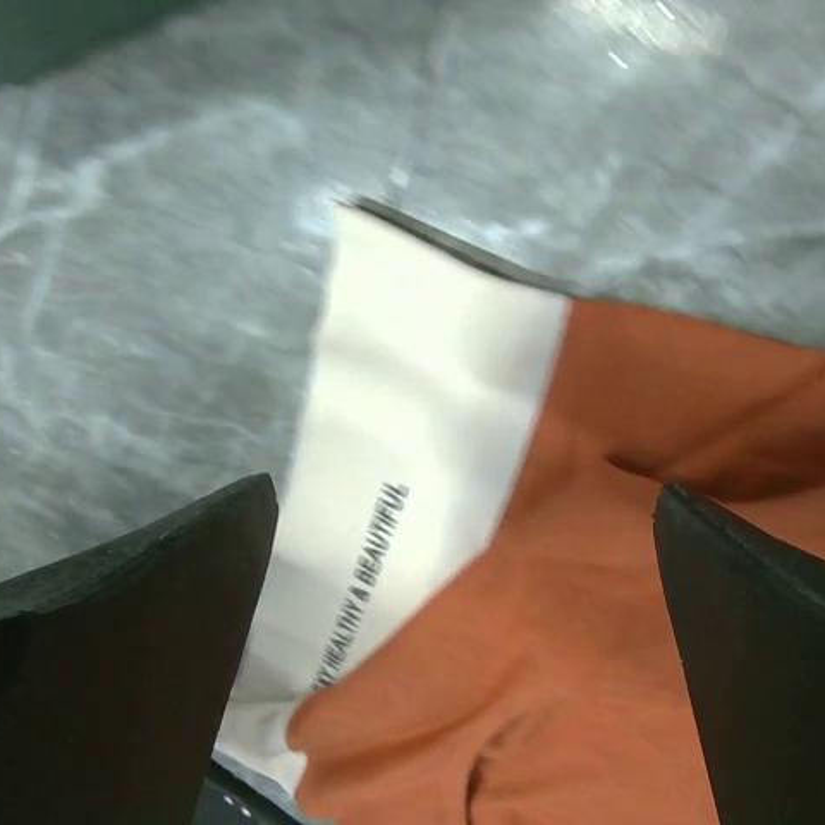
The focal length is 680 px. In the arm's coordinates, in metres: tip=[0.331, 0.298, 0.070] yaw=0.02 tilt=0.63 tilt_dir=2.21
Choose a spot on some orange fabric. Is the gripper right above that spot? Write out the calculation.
Orange fabric: pixel (526, 703)
Spot straight below the gripper: (541, 408)
Gap right in the picture ~ -0.001 m
Gap up in the picture ~ -0.109 m
Picture right, in the arm's axes = (cos(yaw), sin(yaw)) = (cos(0.02), sin(0.02)) = (1.000, 0.020)
Picture up, in the arm's axes = (-sin(yaw), cos(yaw)) = (-0.020, 1.000)
Move = gap right * picture right + gap up * picture up = -0.001 * (1.000, 0.020) + (-0.109) * (-0.020, 1.000) = (0.001, -0.109) m
Target = tip + move = (0.331, 0.298) + (0.001, -0.109) = (0.332, 0.189) m
Length of the move = sqrt(0.001**2 + (-0.109)**2) = 0.109 m
Lined up (within 0.02 m)? 0.109 >= 0.02, so no
